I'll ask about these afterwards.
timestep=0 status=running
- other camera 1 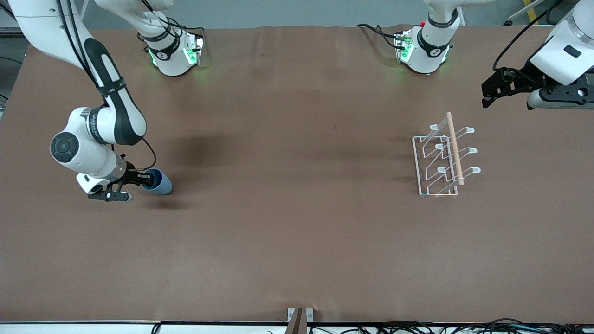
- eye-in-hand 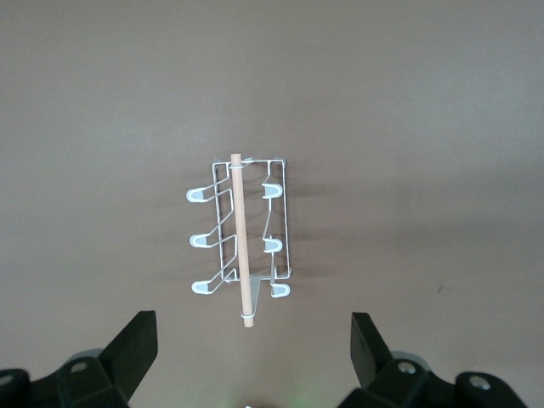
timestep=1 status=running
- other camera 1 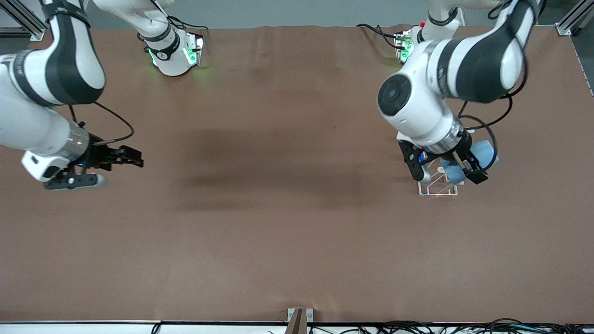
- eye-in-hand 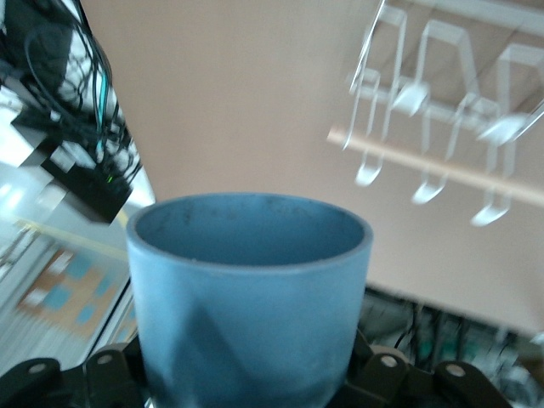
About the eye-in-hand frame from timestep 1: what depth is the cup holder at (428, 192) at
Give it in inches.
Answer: Roughly 13.9 inches from the viewpoint.
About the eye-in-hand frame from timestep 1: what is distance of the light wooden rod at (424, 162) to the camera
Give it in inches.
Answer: 11.5 inches or so.
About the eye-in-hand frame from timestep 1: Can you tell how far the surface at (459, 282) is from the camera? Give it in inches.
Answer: I'd say 31.3 inches.
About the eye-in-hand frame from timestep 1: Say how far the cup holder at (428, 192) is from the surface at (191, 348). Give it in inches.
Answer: That's roughly 12.7 inches.
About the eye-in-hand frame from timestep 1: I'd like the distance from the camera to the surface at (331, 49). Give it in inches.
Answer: That's 16.4 inches.
